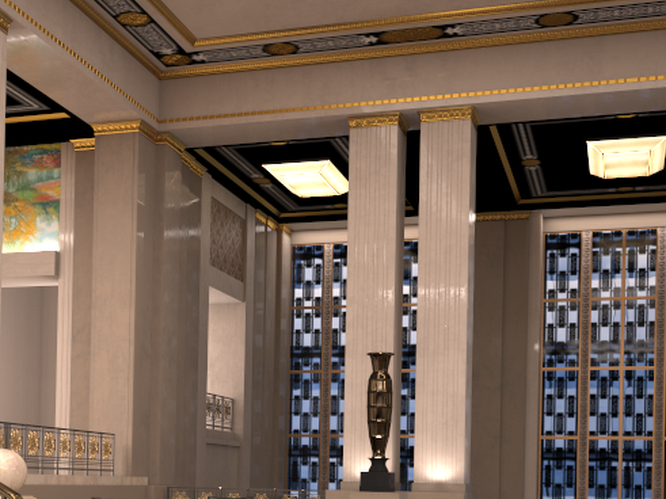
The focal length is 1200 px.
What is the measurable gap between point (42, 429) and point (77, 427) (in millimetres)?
3395

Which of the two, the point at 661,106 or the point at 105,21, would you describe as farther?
the point at 661,106

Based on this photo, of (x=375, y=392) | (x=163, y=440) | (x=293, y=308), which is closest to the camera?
(x=375, y=392)

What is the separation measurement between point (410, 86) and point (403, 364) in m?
8.28

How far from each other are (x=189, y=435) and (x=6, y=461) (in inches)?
317

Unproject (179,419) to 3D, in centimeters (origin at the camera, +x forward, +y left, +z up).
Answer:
(1903, 244, -270)

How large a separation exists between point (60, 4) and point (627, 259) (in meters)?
12.9

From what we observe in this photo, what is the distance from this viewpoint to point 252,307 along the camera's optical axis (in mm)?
23376

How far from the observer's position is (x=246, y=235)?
912 inches

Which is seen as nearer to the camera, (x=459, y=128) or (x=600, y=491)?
(x=459, y=128)

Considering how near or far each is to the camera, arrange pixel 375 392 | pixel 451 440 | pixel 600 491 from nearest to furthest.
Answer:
pixel 375 392, pixel 451 440, pixel 600 491

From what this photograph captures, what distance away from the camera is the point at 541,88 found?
1731 centimetres

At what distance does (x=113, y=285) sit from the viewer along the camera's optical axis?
1767 cm

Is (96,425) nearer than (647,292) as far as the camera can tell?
Yes

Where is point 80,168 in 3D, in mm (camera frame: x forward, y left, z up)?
(18926, 3946, 1273)

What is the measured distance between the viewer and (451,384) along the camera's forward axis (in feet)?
55.7

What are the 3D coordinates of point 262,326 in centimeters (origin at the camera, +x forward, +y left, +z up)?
(2393, 139, -150)

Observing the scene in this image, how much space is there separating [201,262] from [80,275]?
256 centimetres

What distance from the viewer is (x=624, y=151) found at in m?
19.9

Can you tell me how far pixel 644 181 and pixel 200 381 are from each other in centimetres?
869

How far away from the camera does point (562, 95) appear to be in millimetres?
17229

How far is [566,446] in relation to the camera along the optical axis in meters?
23.6

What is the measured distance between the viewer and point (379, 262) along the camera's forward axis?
17.5 metres
